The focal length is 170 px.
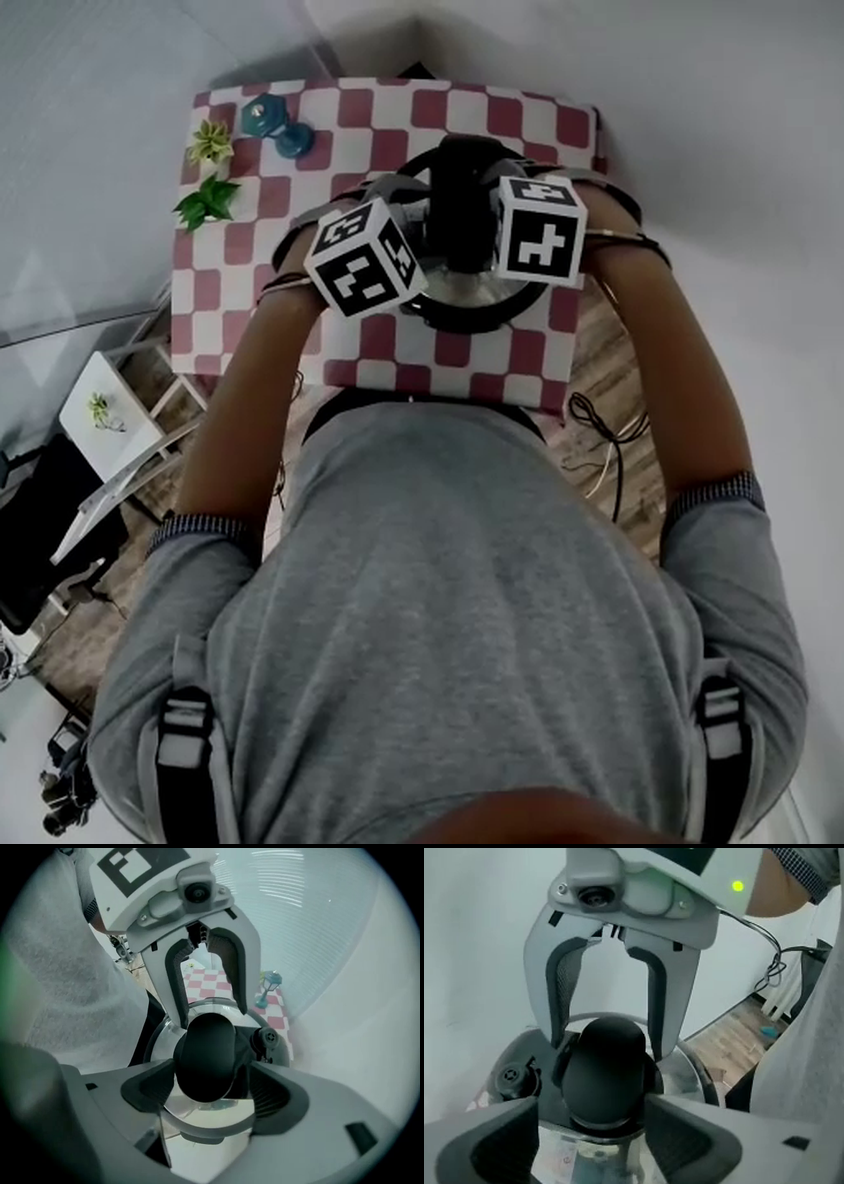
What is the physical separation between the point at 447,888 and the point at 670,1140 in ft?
1.570

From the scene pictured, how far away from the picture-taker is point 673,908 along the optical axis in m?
0.108

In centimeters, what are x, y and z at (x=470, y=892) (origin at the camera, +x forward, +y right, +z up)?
(19.9, -30.5, 25.4)

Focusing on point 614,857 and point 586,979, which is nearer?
point 614,857

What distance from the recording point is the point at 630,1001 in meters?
0.706

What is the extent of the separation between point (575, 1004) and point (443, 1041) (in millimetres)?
438

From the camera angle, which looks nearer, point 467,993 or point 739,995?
point 467,993

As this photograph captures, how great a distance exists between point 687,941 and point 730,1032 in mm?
1830

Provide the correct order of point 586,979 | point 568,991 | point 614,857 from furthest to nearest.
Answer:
1. point 586,979
2. point 568,991
3. point 614,857

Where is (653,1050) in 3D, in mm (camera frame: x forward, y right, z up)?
(152, 17, -30)

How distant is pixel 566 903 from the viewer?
98 millimetres

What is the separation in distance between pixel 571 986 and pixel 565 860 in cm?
38.1

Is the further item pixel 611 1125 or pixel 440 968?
pixel 440 968

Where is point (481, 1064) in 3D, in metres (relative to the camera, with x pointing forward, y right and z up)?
(0.439, -0.514, -0.177)

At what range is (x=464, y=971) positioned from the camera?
0.274m

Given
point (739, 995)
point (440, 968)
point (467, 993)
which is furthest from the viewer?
point (739, 995)

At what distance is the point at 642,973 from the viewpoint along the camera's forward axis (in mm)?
652

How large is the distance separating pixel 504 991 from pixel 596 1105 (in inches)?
16.73

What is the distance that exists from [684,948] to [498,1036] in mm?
556

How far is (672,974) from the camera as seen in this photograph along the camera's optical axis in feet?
0.422

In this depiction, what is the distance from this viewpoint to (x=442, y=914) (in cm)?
17.8

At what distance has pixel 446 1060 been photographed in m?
0.340

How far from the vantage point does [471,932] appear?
0.244 metres
